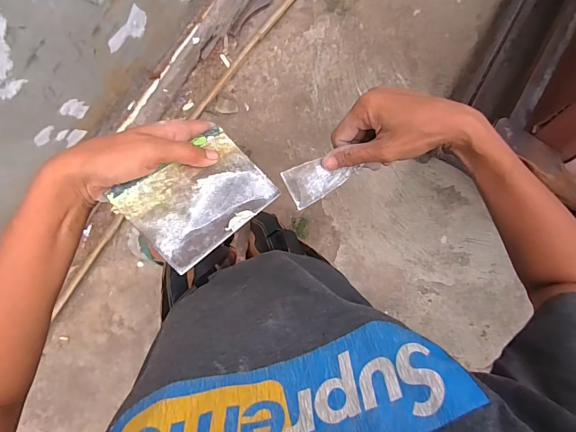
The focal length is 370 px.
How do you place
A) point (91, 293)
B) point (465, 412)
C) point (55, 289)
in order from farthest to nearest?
1. point (91, 293)
2. point (55, 289)
3. point (465, 412)

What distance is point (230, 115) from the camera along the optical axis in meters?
1.345

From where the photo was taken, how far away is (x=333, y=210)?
55.30 inches

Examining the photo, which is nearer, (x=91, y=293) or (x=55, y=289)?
(x=55, y=289)

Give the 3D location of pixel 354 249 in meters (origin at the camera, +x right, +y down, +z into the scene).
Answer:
(0.264, 0.129, 1.413)

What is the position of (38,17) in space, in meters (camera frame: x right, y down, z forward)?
(-0.467, -0.376, 0.739)

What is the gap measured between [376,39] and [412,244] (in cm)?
81.5

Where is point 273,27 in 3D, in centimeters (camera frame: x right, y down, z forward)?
(-4.6, -68.1, 133.6)

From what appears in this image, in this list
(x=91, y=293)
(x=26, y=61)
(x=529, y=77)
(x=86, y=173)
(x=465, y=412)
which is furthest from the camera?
(x=91, y=293)

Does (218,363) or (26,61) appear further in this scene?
(26,61)

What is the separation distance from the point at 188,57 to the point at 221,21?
0.537 feet

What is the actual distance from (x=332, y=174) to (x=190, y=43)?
3.691ft

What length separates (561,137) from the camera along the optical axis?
2.809 feet

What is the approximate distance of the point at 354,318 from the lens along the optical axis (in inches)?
10.45

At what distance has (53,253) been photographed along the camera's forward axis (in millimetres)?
317

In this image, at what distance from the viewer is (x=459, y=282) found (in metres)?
1.445

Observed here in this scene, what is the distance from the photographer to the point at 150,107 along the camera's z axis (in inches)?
49.74

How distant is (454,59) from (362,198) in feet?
2.202

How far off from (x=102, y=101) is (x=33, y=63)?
0.298 metres

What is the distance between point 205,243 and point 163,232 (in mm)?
34

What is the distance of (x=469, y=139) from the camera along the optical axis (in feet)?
0.972

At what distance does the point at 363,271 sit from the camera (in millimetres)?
1421

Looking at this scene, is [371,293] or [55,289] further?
[371,293]
